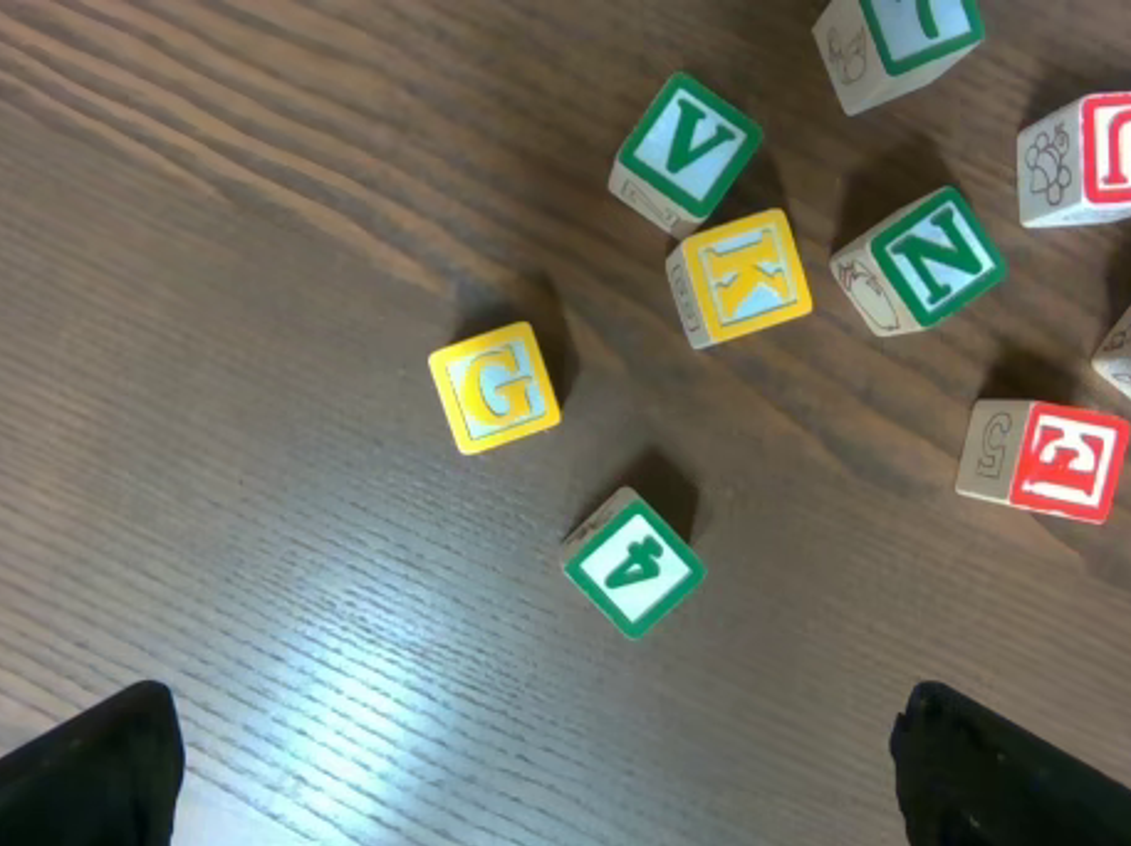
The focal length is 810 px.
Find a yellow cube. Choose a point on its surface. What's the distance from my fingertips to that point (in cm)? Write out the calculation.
Where the fingertips would meet: at (522, 731), depth ≈ 9.5 cm
Yellow cube: at (488, 369), depth ≈ 22.2 cm
Ahead = object depth − fingertip depth = 22.2 − 9.5 = 12.7 cm
Right of the fingertips ≈ -1.1 cm
Down from the fingertips ≈ -5.5 cm
Distance = √(ahead² + right² + down²) = √(12.7² + (-1.1)² + (-5.5)²) = 13.9 cm
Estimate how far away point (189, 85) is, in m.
0.248
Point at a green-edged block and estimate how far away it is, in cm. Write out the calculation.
Location: (632, 565)
Edge pixels: (592, 599), (669, 529)
Size in the image = √((669 − 592)² + (599 − 529)²) = 104 px
True size ≈ 2.9 cm
Depth = focal length × true size / size in the image = 810 × 2.9 / 104 = 22.6 cm
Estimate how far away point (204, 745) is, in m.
0.260
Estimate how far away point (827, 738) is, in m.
0.259
